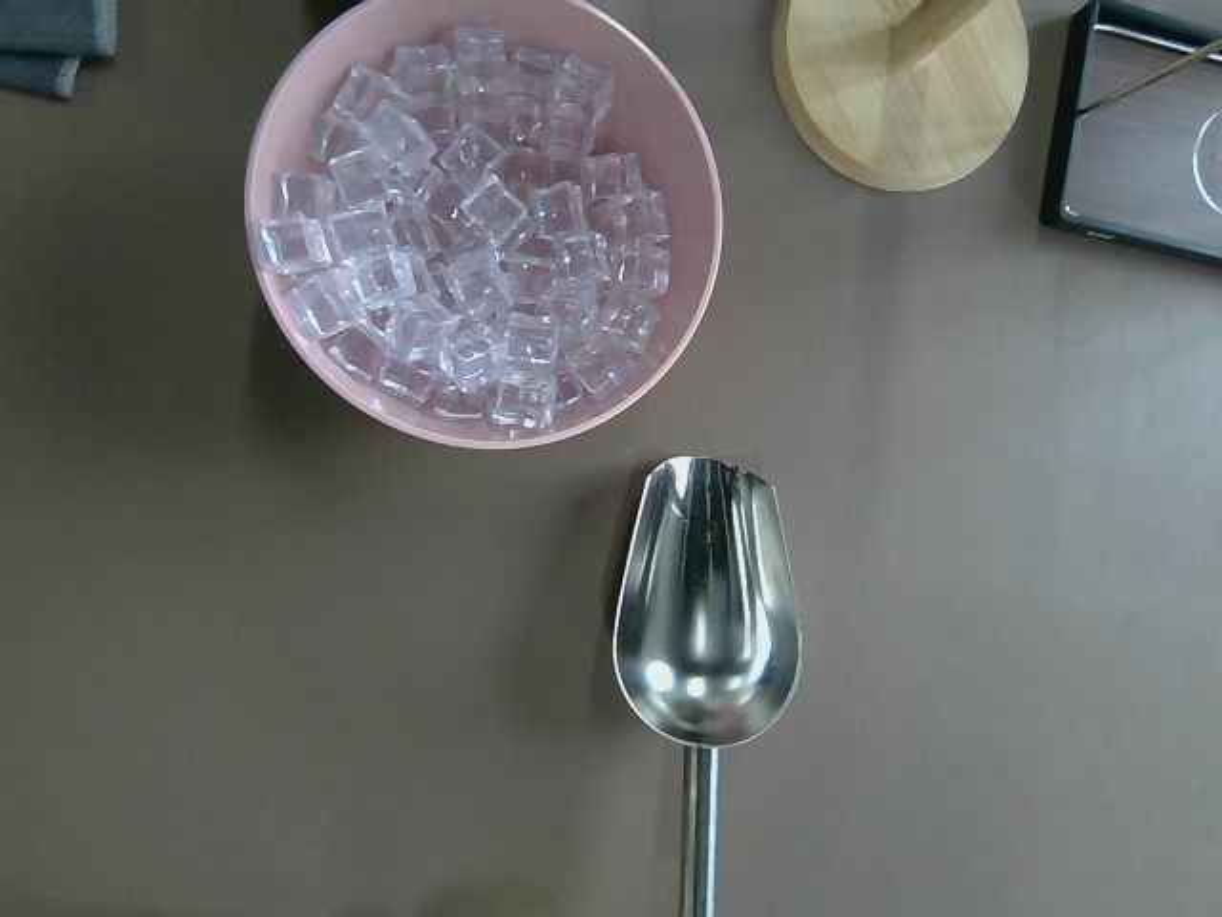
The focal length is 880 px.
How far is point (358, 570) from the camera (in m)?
0.459
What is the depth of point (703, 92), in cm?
48.4
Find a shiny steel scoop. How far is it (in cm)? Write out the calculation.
Position in the image: (707, 616)
Endpoints: (621, 686), (795, 686)
Apparent size = 795 - 621 = 174 px
Real size ≈ 9.0 cm
Depth = focal length × real size / apparent size = 880 × 9.0 / 174 = 45.5 cm
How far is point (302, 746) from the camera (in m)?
0.456
